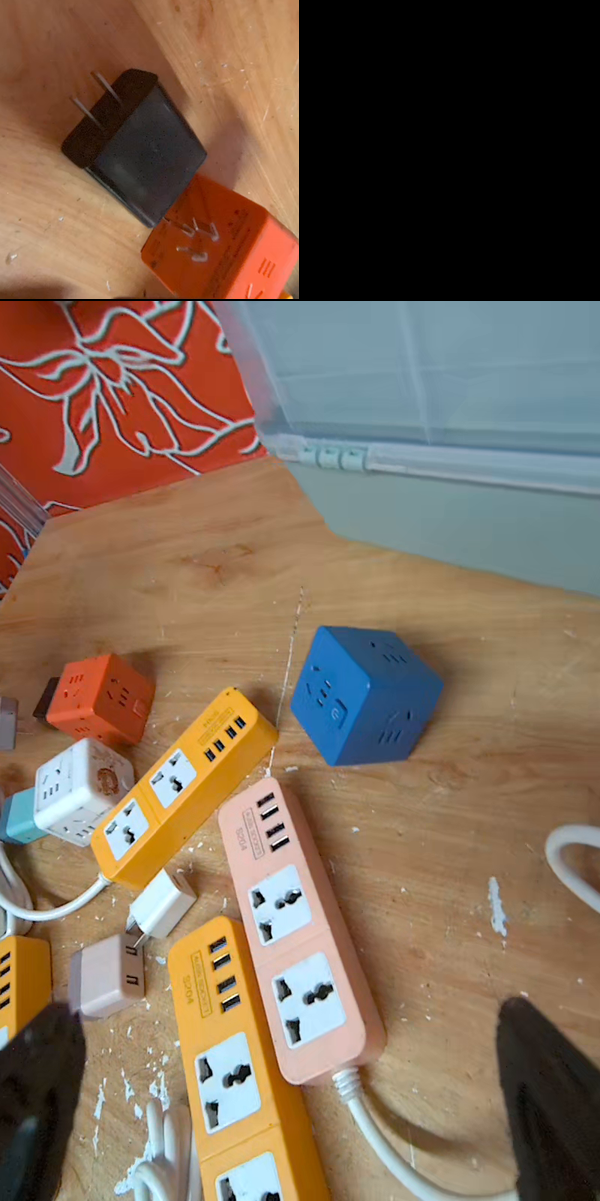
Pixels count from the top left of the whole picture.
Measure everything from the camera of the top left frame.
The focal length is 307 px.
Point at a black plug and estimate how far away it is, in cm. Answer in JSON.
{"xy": [135, 146], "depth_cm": 12.9}
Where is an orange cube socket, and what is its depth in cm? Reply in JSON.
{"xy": [222, 253], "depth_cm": 15.4}
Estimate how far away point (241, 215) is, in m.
0.157
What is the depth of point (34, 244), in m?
0.142
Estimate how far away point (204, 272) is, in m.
0.155
